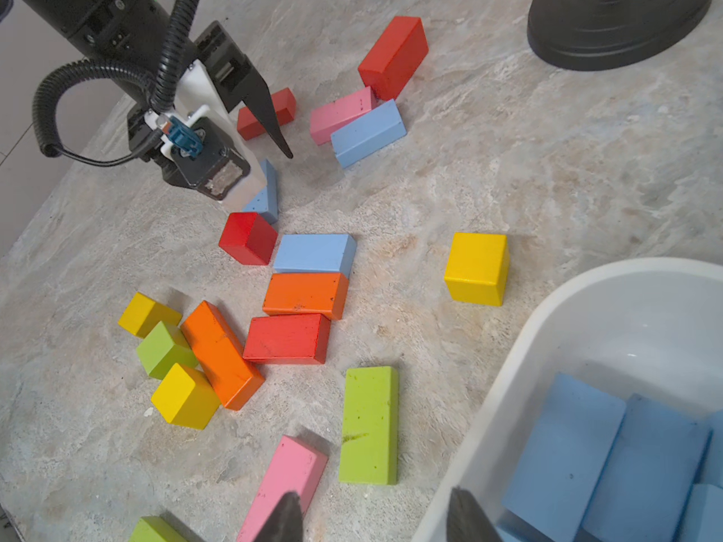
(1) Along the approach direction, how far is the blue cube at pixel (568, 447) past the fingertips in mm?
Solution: around 55 millimeters
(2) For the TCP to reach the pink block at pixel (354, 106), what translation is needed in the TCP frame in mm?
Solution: left: 21 millimeters, up: 75 millimeters, forward: 306 millimeters
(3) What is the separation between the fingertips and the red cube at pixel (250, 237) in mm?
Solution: around 245 millimeters
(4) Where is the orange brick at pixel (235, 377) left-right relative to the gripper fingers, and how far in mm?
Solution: left: 101 millimeters
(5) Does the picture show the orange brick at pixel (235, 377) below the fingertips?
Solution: no
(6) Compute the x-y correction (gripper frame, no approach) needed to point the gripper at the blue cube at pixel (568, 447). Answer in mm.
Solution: right: 82 millimeters, down: 40 millimeters
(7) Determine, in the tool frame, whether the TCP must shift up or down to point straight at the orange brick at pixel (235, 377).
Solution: down
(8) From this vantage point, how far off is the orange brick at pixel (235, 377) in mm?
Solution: around 270 millimeters
